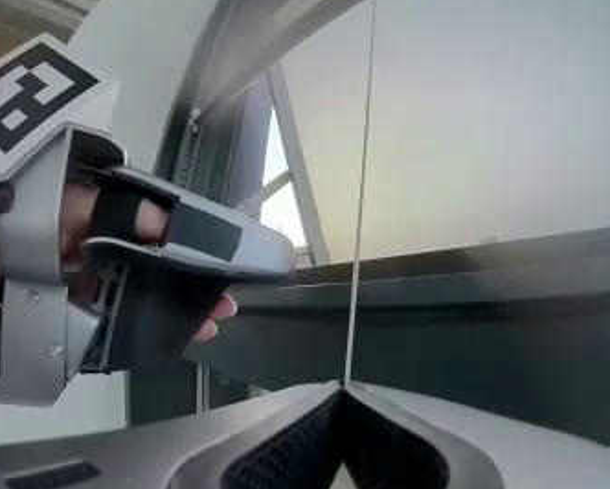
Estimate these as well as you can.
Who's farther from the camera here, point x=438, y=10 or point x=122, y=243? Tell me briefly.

Point x=438, y=10, by depth.

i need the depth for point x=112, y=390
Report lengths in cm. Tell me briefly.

39.0 centimetres.

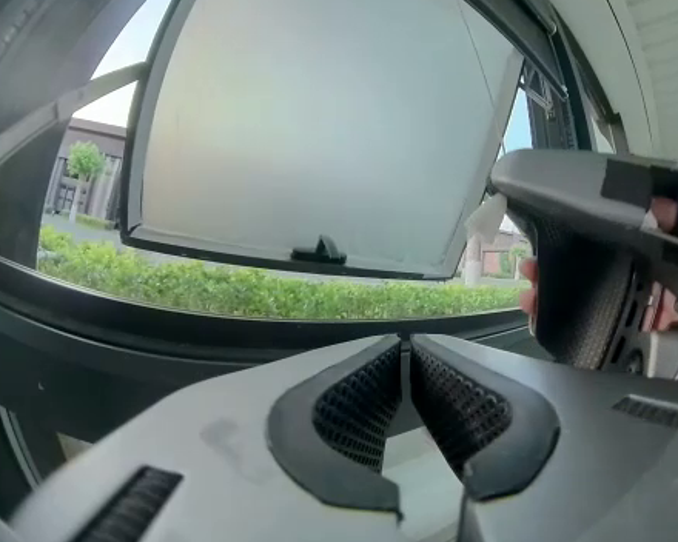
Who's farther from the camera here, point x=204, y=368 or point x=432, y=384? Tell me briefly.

Point x=204, y=368, by depth.

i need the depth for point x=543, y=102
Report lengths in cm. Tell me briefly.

32.4 centimetres.

